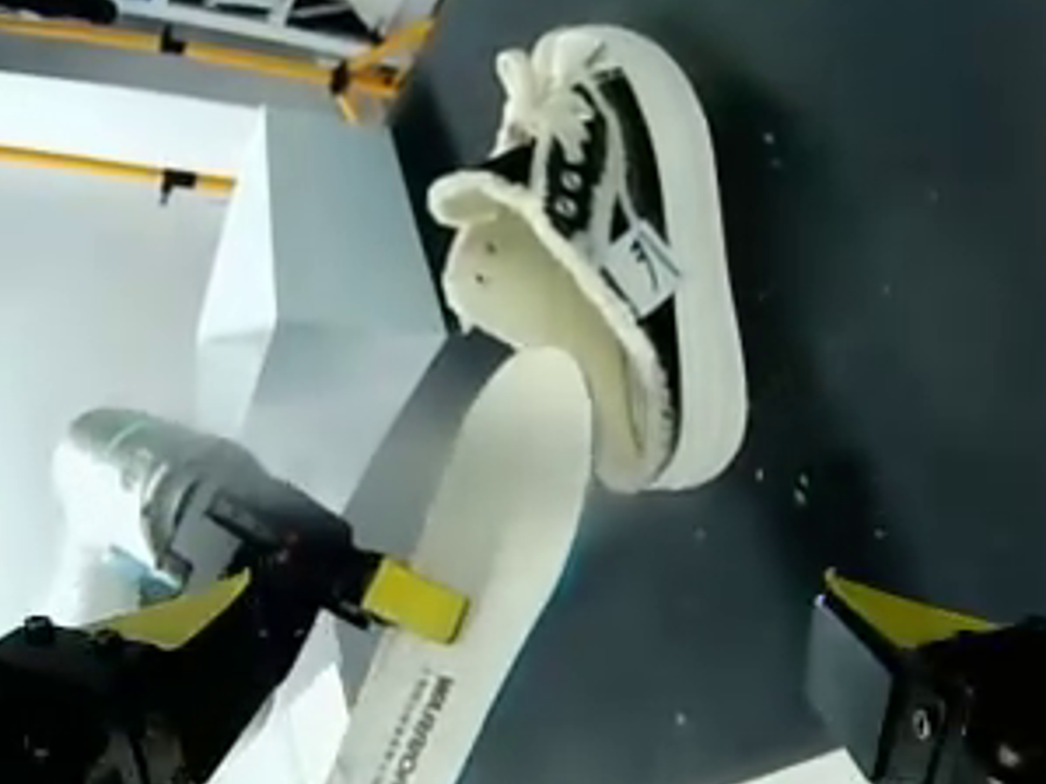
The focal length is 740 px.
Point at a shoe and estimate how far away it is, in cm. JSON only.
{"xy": [589, 229], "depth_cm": 31.7}
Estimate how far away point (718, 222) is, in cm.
34.9
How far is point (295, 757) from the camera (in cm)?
139.3
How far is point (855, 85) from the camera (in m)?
0.29
